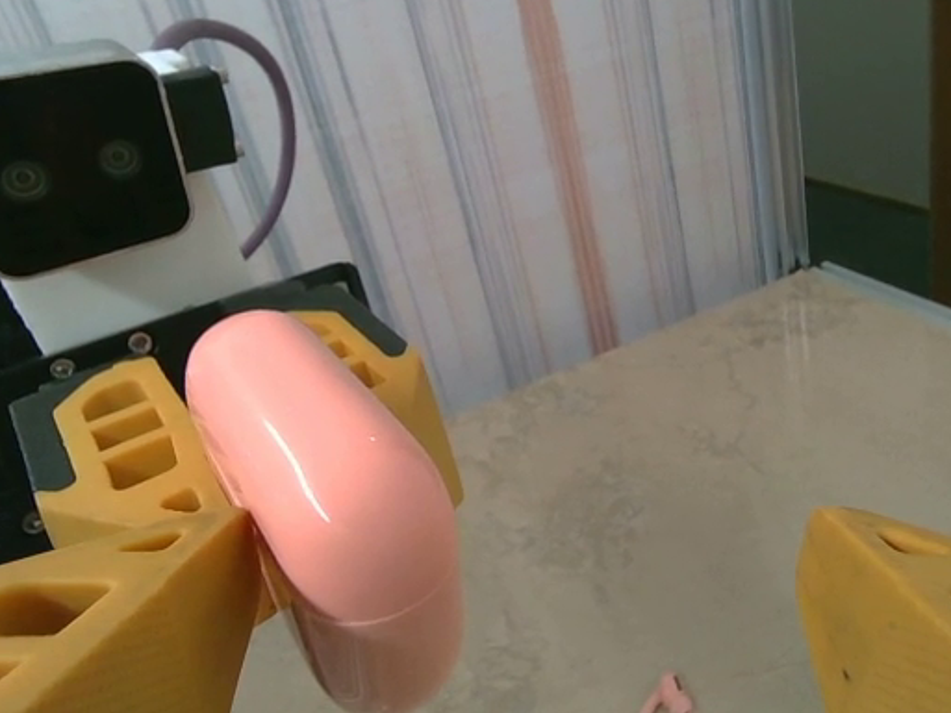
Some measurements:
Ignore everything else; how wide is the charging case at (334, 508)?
23 mm
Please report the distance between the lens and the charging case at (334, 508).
84 mm
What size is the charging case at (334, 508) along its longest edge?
61 mm
